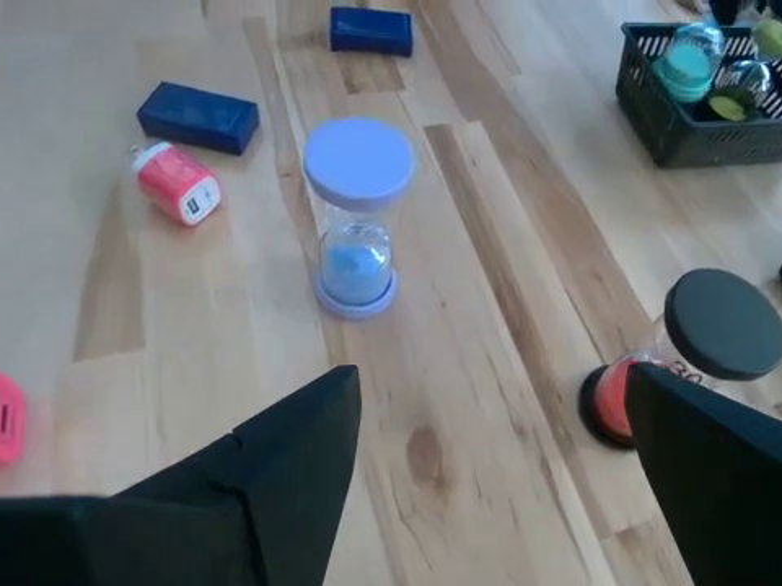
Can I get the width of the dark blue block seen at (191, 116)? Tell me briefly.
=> Approximately 35 millimeters.
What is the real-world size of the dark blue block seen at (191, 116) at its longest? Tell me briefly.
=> Looks like 66 millimeters.
